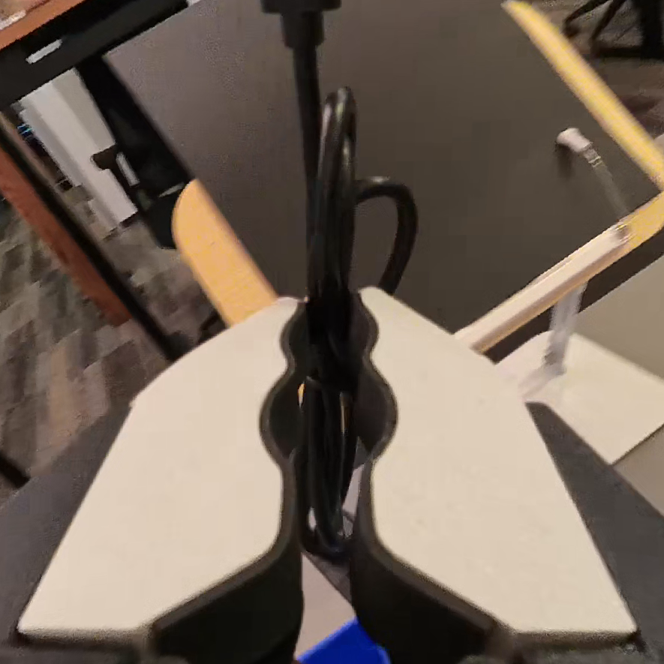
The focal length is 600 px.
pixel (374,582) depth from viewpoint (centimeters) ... 7.0
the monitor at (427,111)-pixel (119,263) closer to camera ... monitor at (427,111)
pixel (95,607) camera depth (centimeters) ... 6.4
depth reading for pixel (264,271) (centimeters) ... 45.4
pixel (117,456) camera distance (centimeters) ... 8.3
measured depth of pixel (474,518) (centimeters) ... 7.5
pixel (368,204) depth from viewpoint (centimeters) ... 46.3
